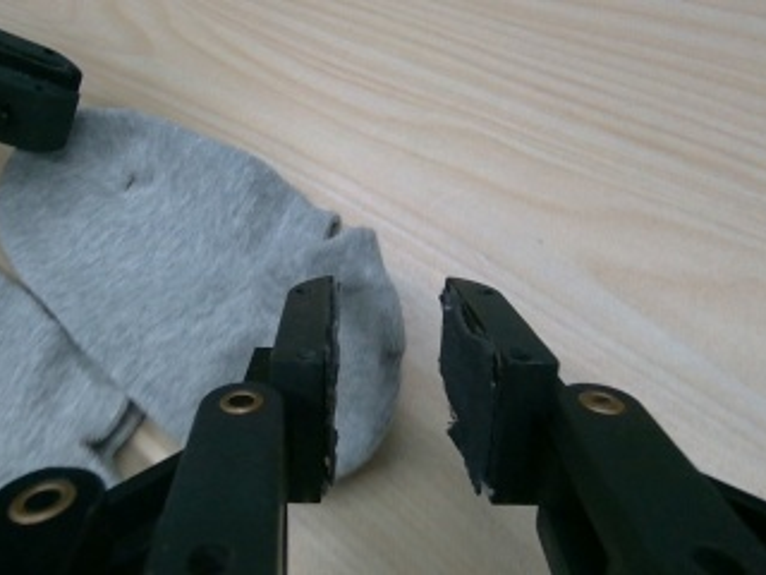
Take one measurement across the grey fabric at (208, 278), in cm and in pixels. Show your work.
Actual size: about 8.2 cm
Edge pixels: (134, 397), (275, 174)
Apparent size = sqrt((275 - 134)^2 + (397 - 174)^2) = 264 px
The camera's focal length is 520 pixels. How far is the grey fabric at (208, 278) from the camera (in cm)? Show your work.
Distance from the camera = focal length * actual size / apparent size = 520 * 8.2 / 264 = 16.2 cm
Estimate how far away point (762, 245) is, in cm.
14.5
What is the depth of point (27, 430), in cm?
14.5
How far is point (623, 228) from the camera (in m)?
0.154
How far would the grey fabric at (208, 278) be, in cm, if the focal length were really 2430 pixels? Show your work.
Distance from the camera = focal length * actual size / apparent size = 2430 * 8.2 / 264 = 75.5 cm
